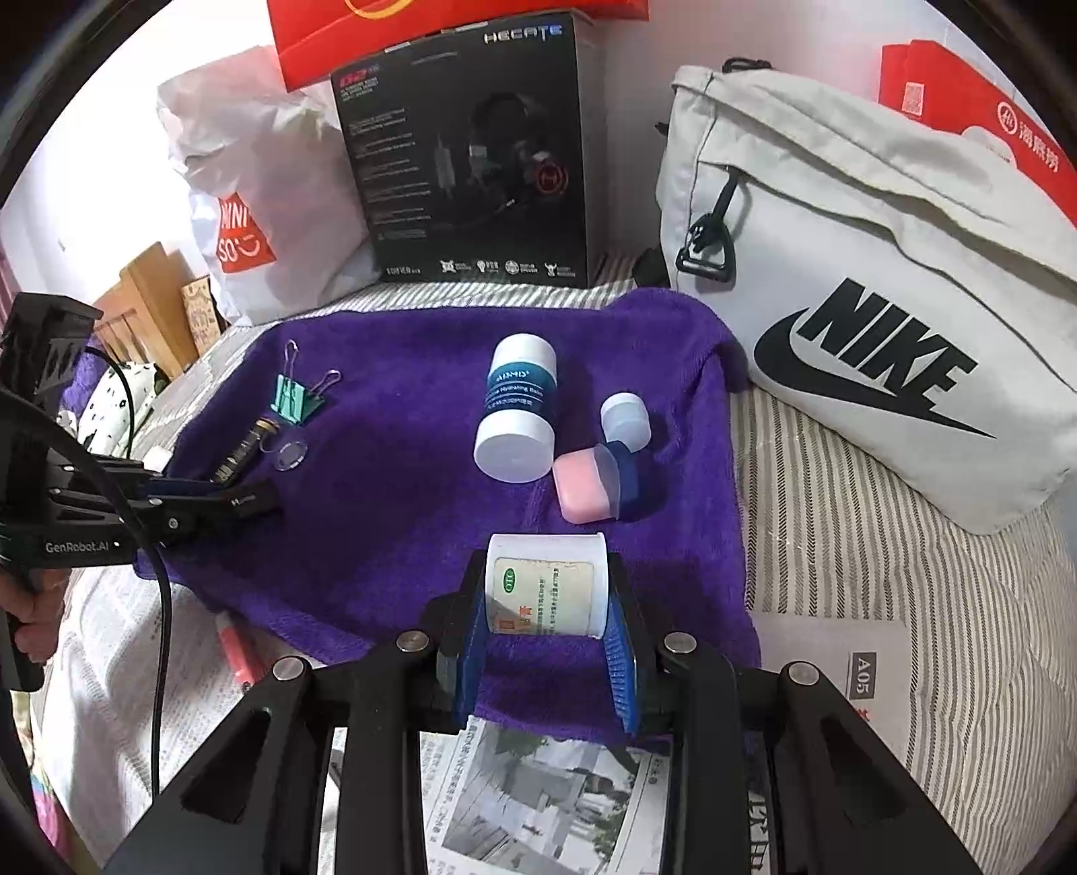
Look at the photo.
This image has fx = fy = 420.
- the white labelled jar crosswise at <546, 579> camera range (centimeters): 10.1
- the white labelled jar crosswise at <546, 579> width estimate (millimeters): 31
